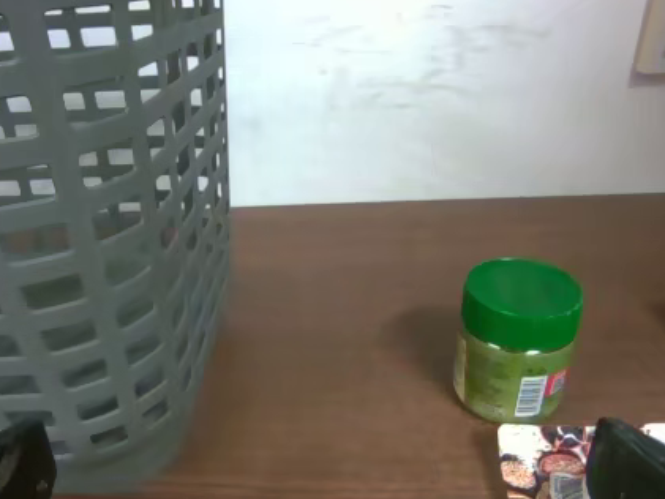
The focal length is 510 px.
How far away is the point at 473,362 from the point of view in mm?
301

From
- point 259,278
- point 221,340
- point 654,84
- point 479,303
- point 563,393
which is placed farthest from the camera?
point 654,84

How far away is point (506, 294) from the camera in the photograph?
0.29 metres

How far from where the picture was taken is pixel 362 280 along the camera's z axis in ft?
1.52

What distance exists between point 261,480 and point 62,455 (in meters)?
0.21

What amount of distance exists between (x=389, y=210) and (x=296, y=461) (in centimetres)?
35.8

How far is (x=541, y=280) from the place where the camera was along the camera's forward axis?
297mm

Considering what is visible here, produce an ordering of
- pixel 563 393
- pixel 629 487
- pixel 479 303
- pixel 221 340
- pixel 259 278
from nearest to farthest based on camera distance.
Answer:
pixel 629 487, pixel 479 303, pixel 563 393, pixel 221 340, pixel 259 278

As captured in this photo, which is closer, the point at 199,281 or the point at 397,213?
the point at 199,281

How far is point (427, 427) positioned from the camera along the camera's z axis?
0.31m

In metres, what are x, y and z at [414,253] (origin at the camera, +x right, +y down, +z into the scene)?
(0.081, 0.004, 0.506)

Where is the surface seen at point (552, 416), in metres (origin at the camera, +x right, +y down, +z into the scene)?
(0.136, 0.103, 0.316)

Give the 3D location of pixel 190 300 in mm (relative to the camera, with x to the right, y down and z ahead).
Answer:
(-78, 28, 282)

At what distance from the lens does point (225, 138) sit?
36.2 centimetres

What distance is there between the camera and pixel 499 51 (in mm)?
541

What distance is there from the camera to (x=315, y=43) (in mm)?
538

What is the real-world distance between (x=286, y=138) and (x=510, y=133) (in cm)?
25.5

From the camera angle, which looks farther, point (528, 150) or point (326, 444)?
point (528, 150)

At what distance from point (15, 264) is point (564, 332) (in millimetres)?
259

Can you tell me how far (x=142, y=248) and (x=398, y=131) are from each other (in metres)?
0.42

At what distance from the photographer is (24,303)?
0.19m

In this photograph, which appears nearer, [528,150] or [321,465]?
[321,465]

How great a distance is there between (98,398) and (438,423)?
19.4 cm
